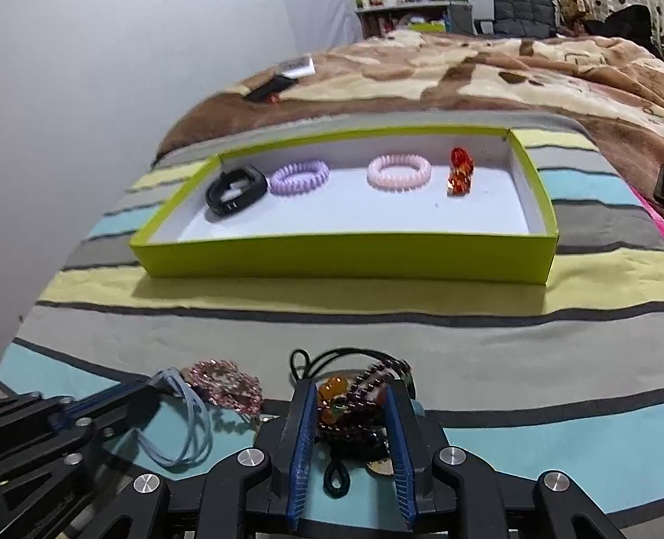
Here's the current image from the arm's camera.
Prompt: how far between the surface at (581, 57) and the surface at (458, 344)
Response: 125.4 centimeters

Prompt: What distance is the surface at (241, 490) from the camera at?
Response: 6.1 centimeters

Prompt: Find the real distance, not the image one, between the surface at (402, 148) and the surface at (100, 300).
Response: 28.9 centimeters

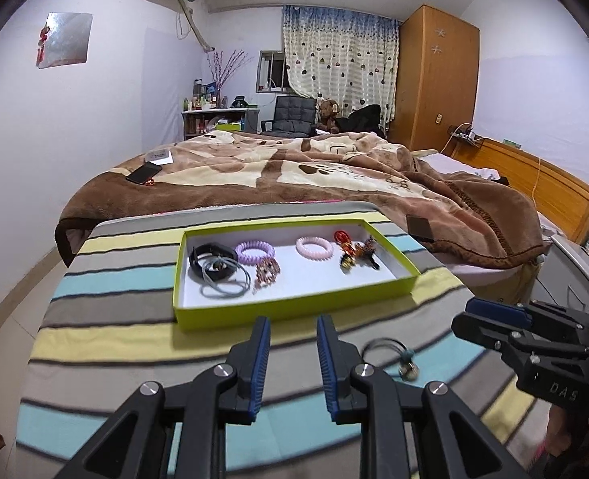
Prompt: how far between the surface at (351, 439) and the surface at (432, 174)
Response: 134.2 centimeters

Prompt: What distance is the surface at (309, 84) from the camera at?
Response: 227.9 centimeters

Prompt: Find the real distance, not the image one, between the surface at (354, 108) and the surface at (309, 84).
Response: 54.3 centimeters

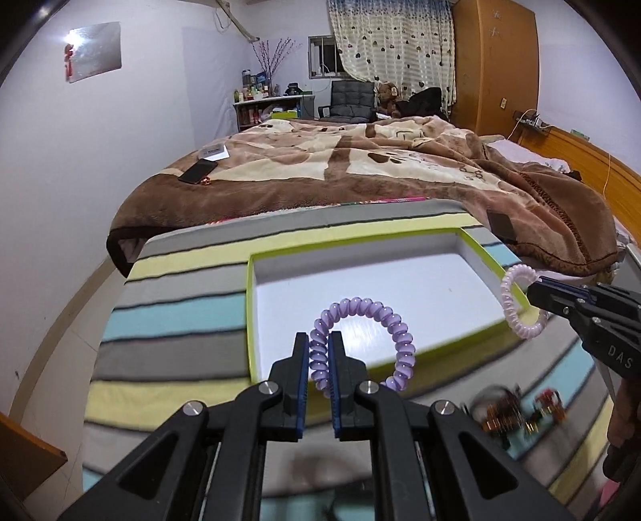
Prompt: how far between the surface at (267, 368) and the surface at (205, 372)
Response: 5.7 centimeters

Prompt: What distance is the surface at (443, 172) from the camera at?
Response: 70.0 centimeters

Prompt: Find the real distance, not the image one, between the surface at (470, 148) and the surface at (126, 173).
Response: 195.5 centimeters

